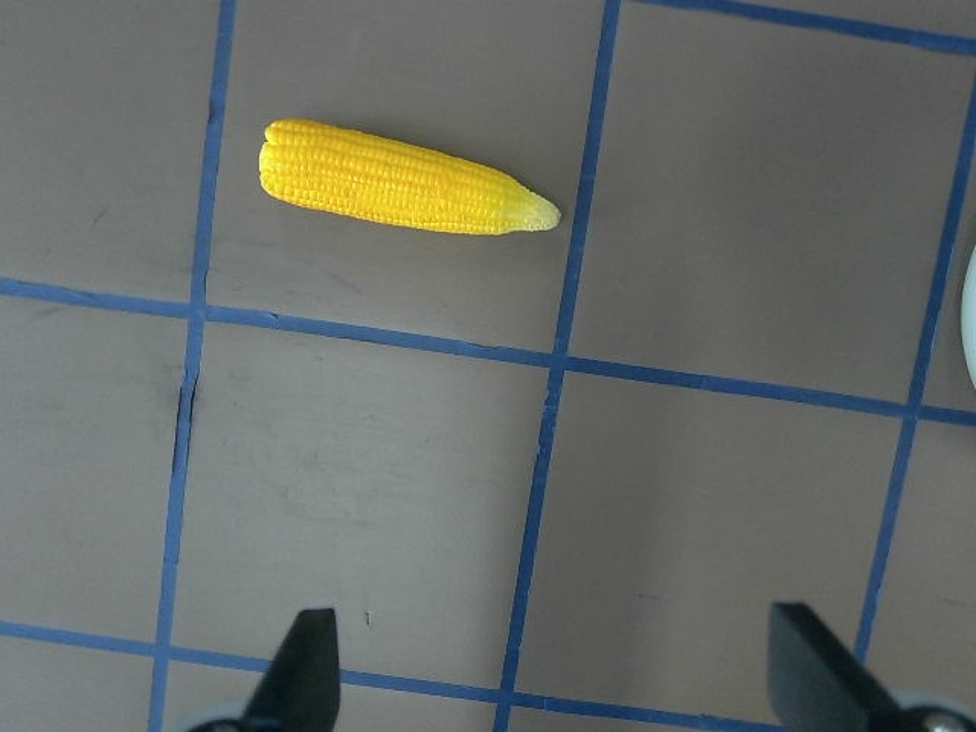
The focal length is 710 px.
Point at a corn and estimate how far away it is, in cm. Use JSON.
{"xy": [321, 166], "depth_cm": 41.4}
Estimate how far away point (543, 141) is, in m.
0.457
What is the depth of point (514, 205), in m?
0.428
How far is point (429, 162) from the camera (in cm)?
42.2
